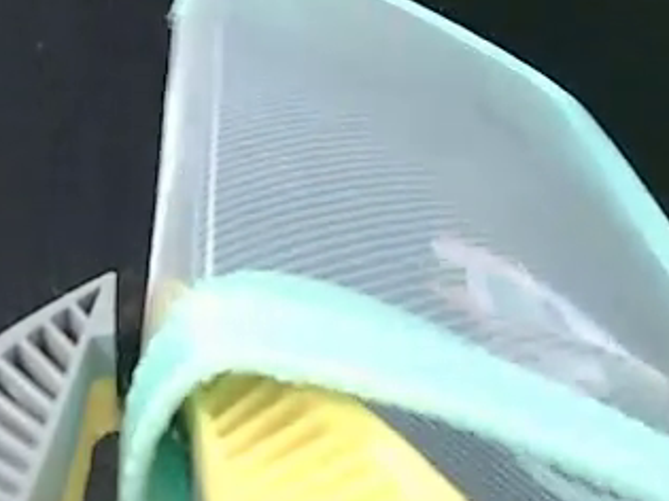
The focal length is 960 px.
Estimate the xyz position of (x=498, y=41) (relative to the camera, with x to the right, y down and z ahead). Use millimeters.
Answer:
(52, -67, 318)

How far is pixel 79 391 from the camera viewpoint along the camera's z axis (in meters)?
0.108

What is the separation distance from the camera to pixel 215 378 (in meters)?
0.110

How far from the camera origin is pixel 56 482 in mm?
99

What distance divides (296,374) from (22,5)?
0.222 meters

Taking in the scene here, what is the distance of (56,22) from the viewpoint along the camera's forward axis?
290mm

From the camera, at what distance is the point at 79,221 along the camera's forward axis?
0.294 m

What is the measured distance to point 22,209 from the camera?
0.290 metres

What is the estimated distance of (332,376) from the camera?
4.21 inches

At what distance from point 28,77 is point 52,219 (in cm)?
4.5

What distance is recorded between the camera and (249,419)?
0.105 meters

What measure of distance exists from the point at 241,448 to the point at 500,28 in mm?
244

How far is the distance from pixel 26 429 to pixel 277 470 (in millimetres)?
25

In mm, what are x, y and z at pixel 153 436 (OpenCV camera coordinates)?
(-20, 21, 109)

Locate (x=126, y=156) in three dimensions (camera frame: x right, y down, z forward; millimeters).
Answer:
(-65, -29, 296)

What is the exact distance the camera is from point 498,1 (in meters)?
0.317

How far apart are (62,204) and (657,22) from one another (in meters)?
0.200

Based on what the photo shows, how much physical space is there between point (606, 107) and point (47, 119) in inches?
7.05
